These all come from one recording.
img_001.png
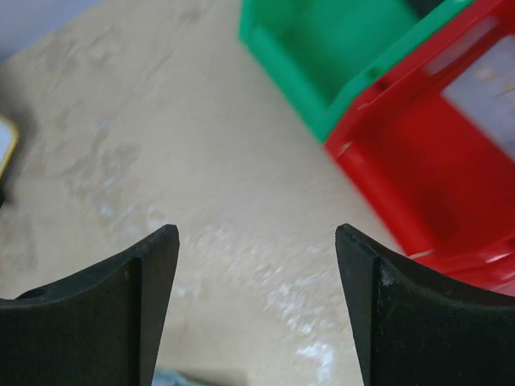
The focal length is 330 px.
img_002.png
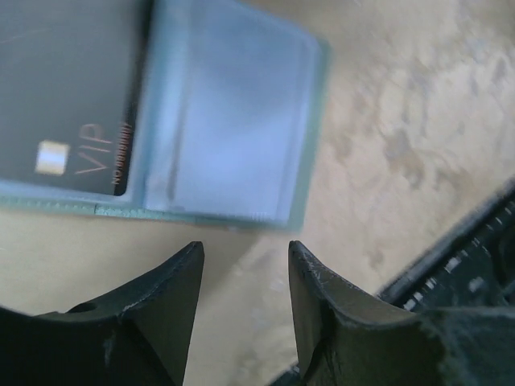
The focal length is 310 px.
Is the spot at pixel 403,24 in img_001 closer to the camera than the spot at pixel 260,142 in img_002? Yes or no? No
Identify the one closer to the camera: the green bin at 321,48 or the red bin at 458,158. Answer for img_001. The red bin
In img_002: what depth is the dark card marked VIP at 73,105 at 0.120 meters
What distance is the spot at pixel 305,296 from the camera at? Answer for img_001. 0.301 meters
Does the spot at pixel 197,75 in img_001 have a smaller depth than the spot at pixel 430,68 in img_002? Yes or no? No
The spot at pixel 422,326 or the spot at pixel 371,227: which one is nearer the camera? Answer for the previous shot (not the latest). The spot at pixel 422,326
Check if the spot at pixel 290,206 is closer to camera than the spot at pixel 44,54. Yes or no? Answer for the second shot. No
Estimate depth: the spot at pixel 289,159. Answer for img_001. 0.302 meters
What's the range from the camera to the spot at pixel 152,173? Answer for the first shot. 0.364 meters
